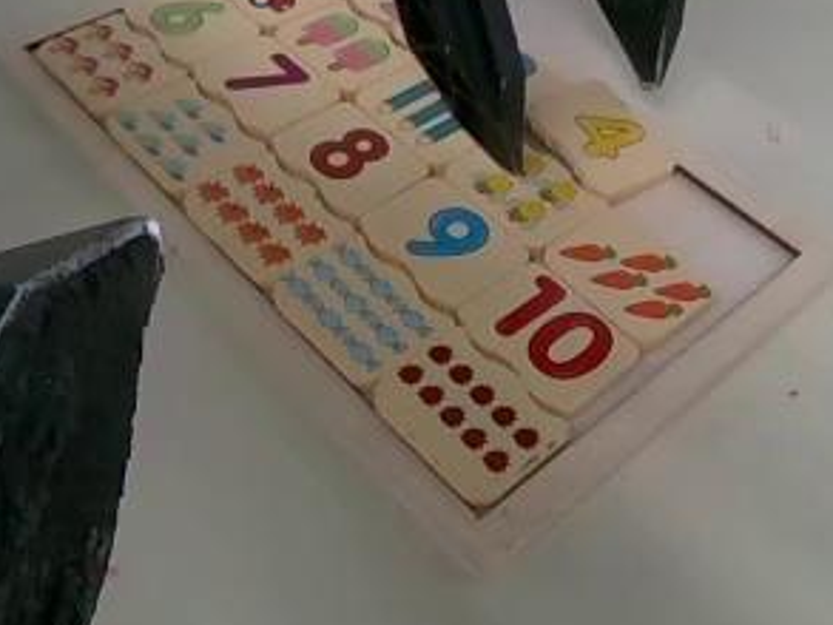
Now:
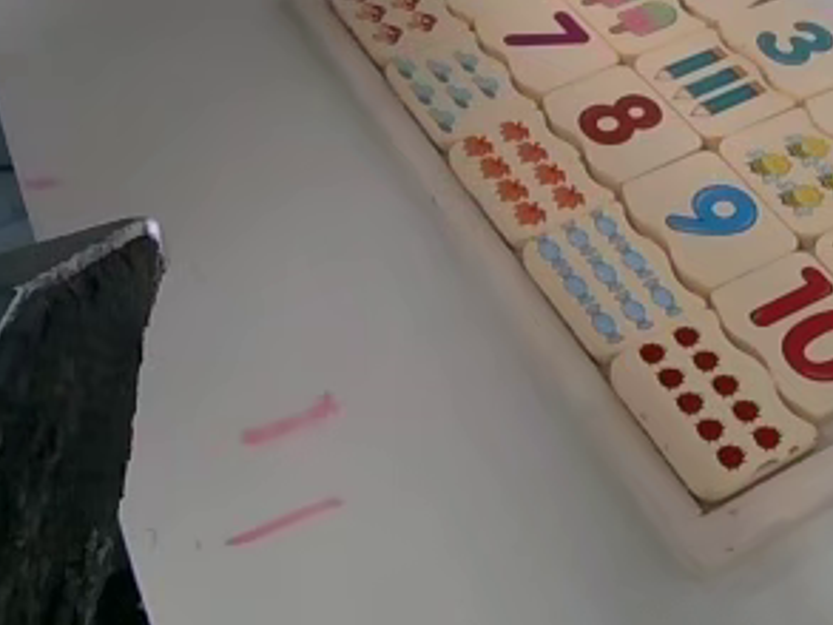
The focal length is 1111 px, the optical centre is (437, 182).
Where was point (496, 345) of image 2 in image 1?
[257, 387]
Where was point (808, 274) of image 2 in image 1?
[542, 282]
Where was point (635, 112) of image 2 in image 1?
[363, 145]
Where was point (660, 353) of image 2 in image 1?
[419, 373]
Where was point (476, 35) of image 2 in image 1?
[195, 82]
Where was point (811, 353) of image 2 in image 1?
[554, 355]
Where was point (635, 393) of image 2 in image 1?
[400, 415]
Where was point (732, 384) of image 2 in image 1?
[488, 393]
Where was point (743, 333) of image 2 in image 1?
[491, 344]
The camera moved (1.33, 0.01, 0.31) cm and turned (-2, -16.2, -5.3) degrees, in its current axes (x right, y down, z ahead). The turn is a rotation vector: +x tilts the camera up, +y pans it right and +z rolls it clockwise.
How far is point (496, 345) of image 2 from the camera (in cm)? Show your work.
In image 1: (257, 387)
Lens distortion: small
With the camera's turn undone = (257, 387) rotated by (2, 16.2, 5.3) degrees = (557, 343)
Parallax in x = 557 − 496 = 61 px
Pixels from centre = 557 − 437 = 120 px
Depth = (focal length × move right − pixels from centre × move ahead) ÷ parallax = (1111 × 1.33 − 120 × 0.31) ÷ 61 = (1477.63 − 37.2) ÷ 61 = 1440.43 ÷ 61 = 23.6 cm
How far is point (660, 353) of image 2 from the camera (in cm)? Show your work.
In image 1: (419, 373)
Lens distortion: small
With the camera's turn undone = (419, 373) rotated by (2, 16.2, 5.3) degrees = (722, 351)
Parallax in x = 722 − 660 = 62 px
Pixels from centre = 722 − 437 = 285 px
Depth = (focal length × move right − pixels from centre × move ahead) ÷ parallax = (1111 × 1.33 − 285 × 0.31) ÷ 62 = (1477.63 − 88.35) ÷ 62 = 1389.28 ÷ 62 = 22.4 cm
